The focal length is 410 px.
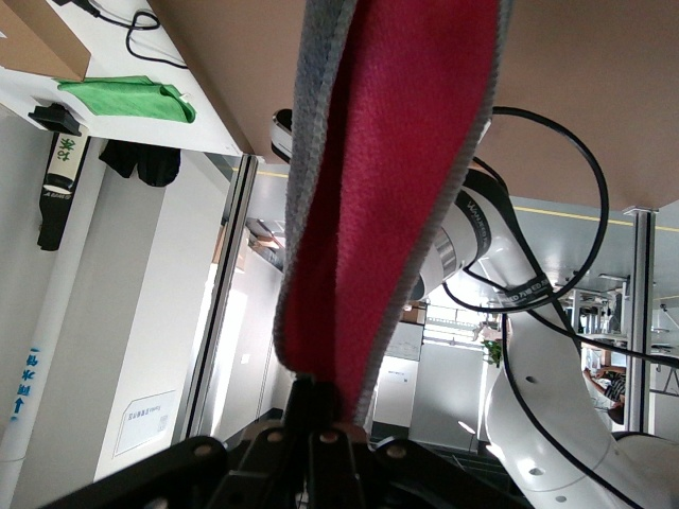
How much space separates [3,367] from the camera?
2.207 meters

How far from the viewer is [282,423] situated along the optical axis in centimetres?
12.7

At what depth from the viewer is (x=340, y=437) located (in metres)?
0.117

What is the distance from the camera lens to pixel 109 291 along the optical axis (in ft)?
7.733

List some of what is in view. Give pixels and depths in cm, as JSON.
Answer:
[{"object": "towel", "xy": [393, 192], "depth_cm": 14.5}]

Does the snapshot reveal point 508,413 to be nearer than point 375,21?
No

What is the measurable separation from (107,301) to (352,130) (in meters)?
2.597

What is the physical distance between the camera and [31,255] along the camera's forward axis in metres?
2.333

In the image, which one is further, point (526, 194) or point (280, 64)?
point (526, 194)

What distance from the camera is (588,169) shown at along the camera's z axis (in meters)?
0.962

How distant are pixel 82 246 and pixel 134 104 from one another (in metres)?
1.676

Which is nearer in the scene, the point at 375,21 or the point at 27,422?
the point at 375,21

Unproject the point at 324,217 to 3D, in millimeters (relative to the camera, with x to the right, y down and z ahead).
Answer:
(-7, -15, 159)

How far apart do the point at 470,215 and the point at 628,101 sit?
53.8cm

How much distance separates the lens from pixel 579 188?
1.070 meters

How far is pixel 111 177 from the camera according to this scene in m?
2.458

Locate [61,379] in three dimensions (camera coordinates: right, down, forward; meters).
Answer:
(-1.558, 0.681, 2.251)

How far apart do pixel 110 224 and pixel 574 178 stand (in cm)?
240.2
